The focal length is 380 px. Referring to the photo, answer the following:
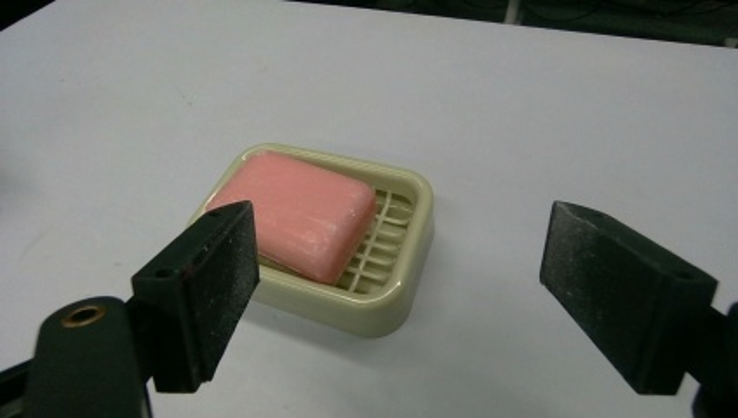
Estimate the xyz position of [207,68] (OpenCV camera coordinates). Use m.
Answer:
(-0.149, -0.130, 0.350)

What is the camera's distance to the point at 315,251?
0.17m

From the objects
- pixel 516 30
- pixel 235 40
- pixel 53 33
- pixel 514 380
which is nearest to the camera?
pixel 514 380

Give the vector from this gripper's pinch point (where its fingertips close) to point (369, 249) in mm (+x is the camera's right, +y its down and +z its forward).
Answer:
(-8, 15, 87)

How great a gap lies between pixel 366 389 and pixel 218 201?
116 mm

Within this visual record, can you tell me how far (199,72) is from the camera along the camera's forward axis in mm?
348

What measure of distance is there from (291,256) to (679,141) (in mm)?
254

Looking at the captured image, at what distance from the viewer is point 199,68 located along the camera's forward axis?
352mm

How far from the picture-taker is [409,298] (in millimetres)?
187

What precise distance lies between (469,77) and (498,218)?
0.14 metres

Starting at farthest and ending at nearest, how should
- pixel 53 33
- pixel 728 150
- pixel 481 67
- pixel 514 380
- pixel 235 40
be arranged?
pixel 53 33 → pixel 235 40 → pixel 481 67 → pixel 728 150 → pixel 514 380

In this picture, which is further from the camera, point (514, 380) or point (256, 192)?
point (256, 192)

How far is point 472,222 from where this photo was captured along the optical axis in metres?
0.22

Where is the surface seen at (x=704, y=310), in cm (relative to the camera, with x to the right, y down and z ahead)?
(5.8, 1.8, 6.5)

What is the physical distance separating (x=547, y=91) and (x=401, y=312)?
0.685ft

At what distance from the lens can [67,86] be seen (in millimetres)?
361

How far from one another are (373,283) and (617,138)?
0.629ft

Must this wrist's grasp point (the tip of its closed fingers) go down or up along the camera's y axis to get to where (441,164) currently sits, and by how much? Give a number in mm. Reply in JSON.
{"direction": "up", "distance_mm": 36}

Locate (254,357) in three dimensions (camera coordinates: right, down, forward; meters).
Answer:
(-0.056, 0.074, 0.187)

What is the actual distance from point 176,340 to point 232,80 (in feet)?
1.03

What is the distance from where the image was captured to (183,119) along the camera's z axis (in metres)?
0.31

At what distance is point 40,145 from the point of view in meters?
0.31

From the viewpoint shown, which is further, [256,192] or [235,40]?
[235,40]

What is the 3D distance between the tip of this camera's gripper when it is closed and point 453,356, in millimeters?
97

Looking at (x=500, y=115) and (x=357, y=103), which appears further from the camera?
(x=357, y=103)

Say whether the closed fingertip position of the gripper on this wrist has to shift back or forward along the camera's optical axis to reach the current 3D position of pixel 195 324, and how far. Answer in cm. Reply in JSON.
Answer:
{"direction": "back", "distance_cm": 4.5}

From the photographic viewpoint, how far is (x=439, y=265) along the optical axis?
8.18 inches
